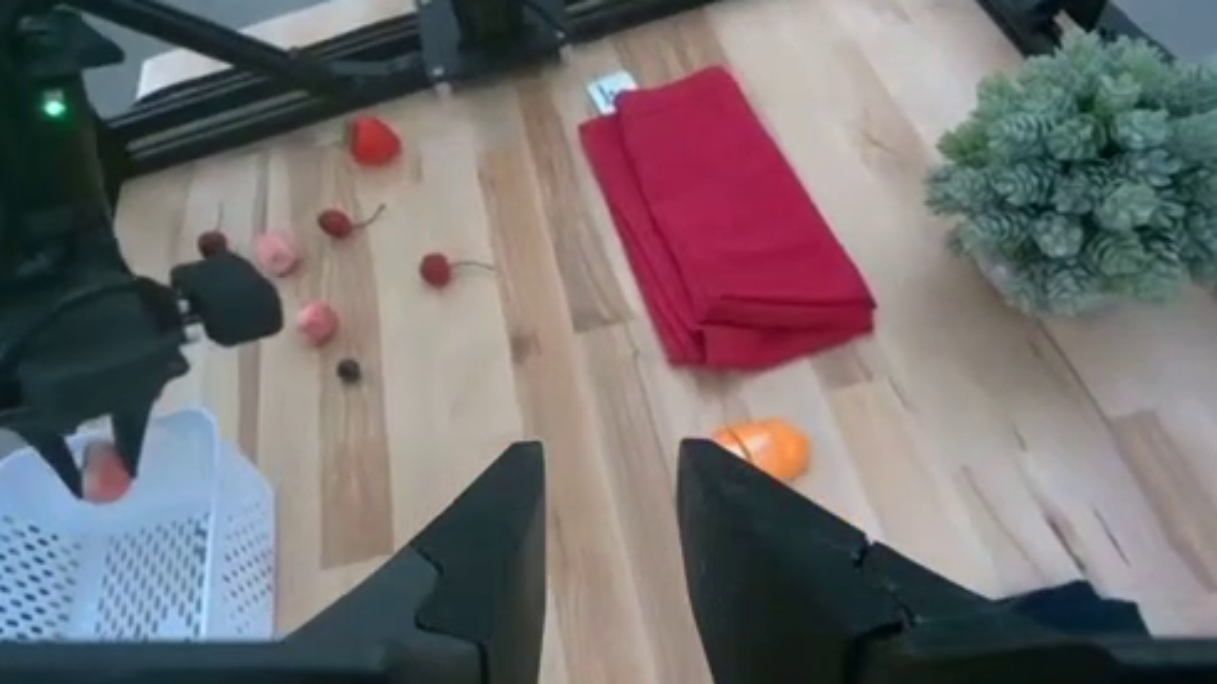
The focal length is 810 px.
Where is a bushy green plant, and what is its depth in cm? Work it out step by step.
Pixel: (1109, 194)
Opposite edges: (1077, 32), (1121, 296)
Size in pixels = √((1121 - 1077)² + (296 - 32)²) = 268 px
True size ≈ 12.9 cm
Distance from the camera = focal length · true size / size in pixels = 810 · 12.9 / 268 = 39.0 cm
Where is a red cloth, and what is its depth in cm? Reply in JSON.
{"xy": [757, 291], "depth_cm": 47.9}
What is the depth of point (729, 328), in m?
0.481
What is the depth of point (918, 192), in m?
0.532
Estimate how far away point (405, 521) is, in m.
0.482
